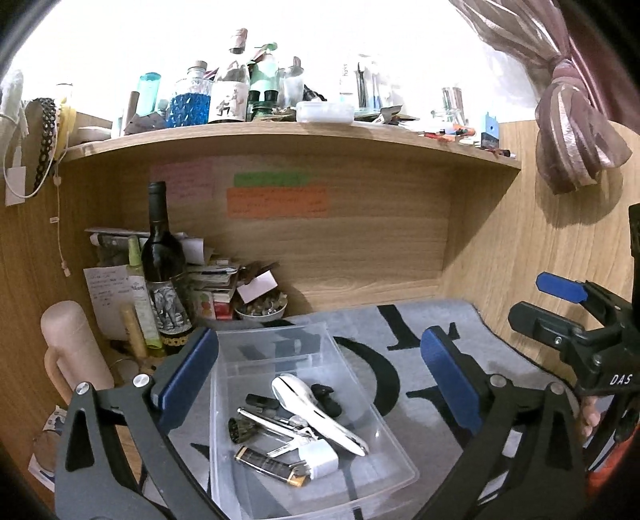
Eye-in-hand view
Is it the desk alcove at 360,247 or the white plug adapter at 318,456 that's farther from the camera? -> the desk alcove
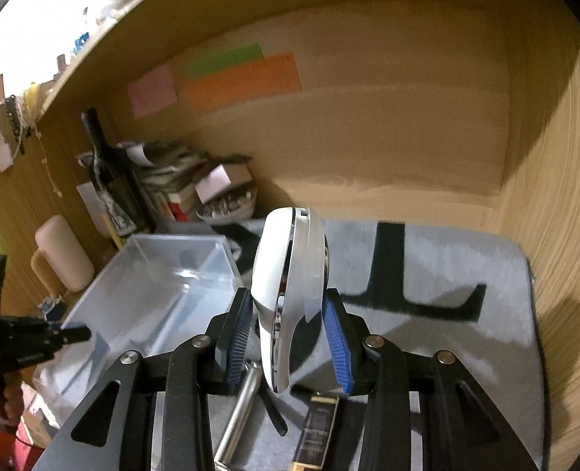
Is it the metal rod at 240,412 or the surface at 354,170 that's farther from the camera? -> the surface at 354,170
